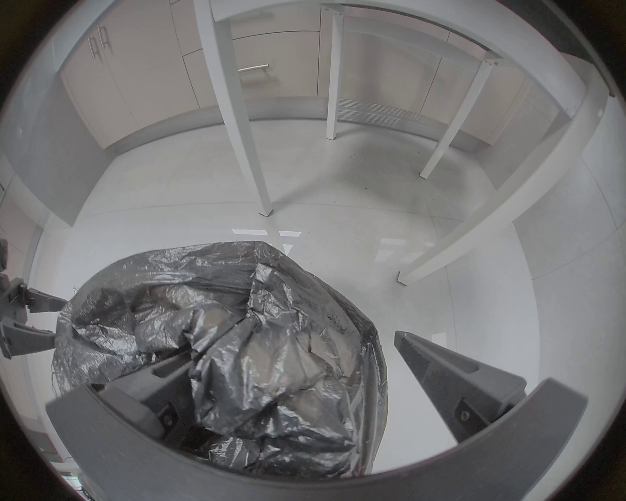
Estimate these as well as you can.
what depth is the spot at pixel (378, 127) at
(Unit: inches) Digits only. 22.6
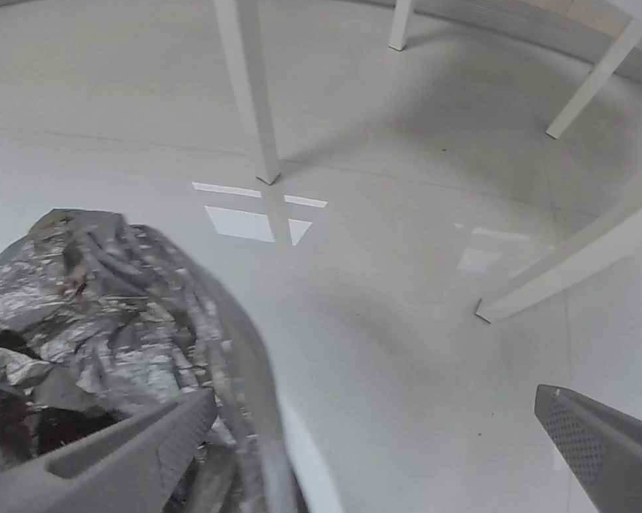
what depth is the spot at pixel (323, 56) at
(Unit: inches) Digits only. 21.6
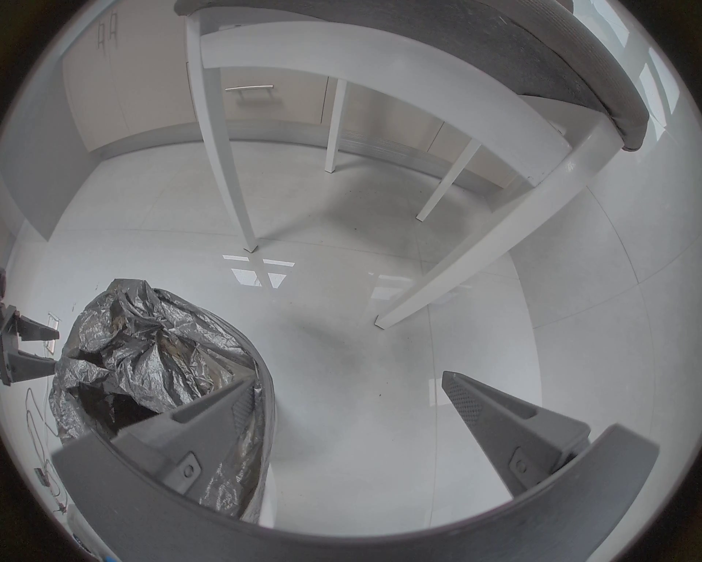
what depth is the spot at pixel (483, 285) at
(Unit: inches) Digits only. 20.3
